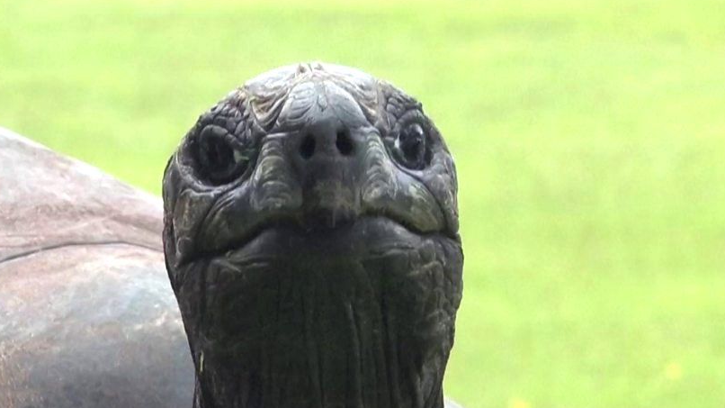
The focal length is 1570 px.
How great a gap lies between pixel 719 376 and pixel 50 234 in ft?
10.6

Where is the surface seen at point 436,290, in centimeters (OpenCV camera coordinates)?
(6, 7, 132)

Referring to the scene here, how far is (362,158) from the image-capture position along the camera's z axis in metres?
1.23

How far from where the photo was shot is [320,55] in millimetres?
10588

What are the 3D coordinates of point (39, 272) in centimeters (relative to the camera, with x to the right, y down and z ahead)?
(-37, 8, 179)

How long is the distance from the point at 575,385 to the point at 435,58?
6.65m

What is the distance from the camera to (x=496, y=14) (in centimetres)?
1358

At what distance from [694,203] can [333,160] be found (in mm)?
5998

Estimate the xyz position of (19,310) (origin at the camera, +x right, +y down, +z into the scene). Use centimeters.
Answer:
(-38, 12, 172)

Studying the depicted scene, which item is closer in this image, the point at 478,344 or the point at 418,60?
the point at 478,344

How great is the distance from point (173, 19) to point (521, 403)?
950 centimetres

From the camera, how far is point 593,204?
6.95m

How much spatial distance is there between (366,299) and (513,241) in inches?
198

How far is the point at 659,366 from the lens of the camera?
4799 millimetres

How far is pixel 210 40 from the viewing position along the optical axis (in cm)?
1200

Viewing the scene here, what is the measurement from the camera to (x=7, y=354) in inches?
66.0

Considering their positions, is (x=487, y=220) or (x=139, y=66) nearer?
(x=487, y=220)

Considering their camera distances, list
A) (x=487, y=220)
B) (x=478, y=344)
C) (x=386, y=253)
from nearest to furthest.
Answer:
(x=386, y=253) < (x=478, y=344) < (x=487, y=220)

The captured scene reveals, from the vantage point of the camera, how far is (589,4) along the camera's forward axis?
14415mm

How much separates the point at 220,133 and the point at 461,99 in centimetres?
831

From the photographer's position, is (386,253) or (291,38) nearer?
(386,253)

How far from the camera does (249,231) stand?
1.25 meters

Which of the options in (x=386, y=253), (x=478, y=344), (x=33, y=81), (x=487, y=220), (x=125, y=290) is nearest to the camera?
(x=386, y=253)
